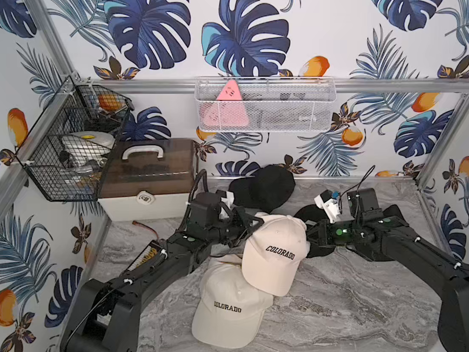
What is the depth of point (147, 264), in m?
0.556
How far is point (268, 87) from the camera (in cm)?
93.1
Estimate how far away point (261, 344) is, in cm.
85.3
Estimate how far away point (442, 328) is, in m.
0.508
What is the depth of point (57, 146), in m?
0.824
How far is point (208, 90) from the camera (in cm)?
94.4
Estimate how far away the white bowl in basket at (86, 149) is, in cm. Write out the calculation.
Edge pixels: (63, 149), (110, 149)
Physical size ≈ 12.3 cm
Size in the image = 110 - 63 = 47 px
Focal length ≈ 320 px
Distance from the camera = focal length · physical size / size in the image = 320 · 12.3 / 47 = 83.7 cm
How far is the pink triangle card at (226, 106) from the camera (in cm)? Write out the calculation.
Edge pixels: (226, 84), (226, 127)
Physical size ≈ 11.9 cm
Size in the image = 127 - 84 = 43 px
Distance from the camera = focal length · physical size / size in the image = 320 · 11.9 / 43 = 88.6 cm
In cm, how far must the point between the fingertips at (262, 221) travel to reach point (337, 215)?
19.5
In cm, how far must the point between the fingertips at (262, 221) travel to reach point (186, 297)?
32.8
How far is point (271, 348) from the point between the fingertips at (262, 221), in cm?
33.9
